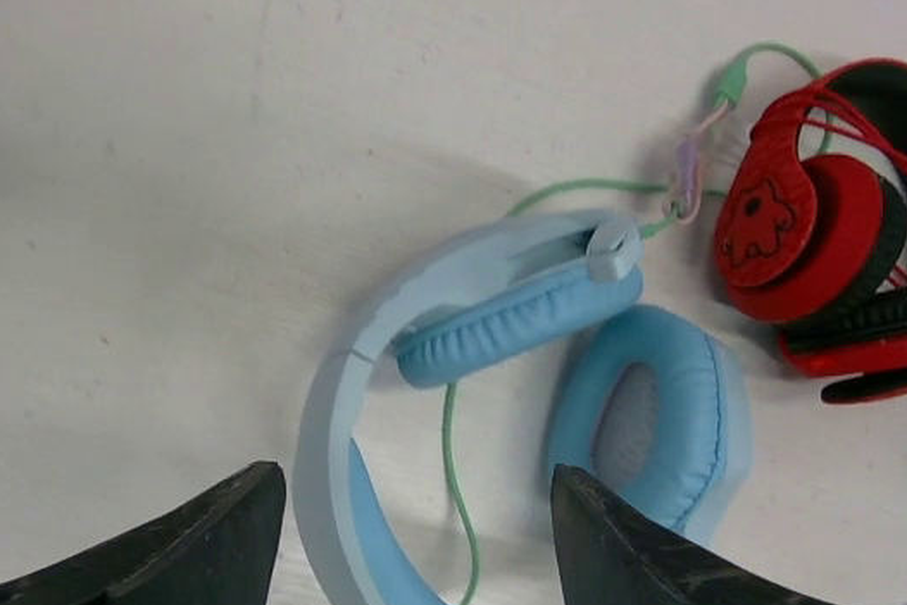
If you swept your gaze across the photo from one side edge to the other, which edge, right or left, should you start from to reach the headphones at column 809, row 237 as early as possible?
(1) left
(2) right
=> (2) right
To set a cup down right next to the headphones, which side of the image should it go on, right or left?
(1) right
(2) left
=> (1) right
